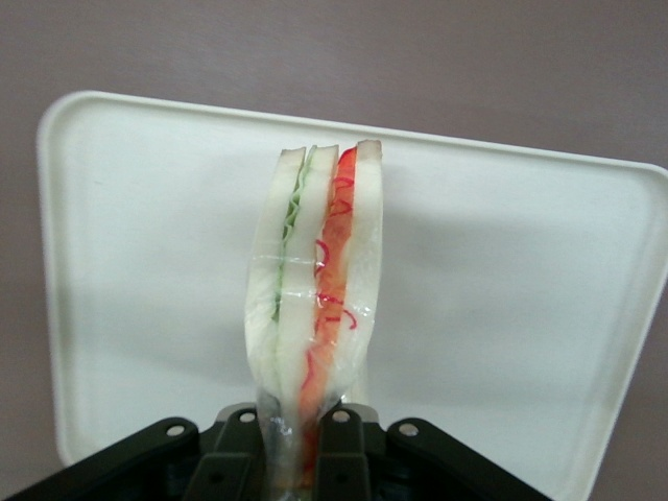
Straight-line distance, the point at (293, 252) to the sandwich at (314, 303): 2.0 centimeters.
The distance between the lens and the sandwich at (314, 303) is 12.9 centimeters.
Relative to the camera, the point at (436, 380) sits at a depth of 27.7 centimeters.
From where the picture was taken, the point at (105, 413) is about 28.3 centimeters away.
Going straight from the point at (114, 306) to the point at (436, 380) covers 22.0 centimeters.
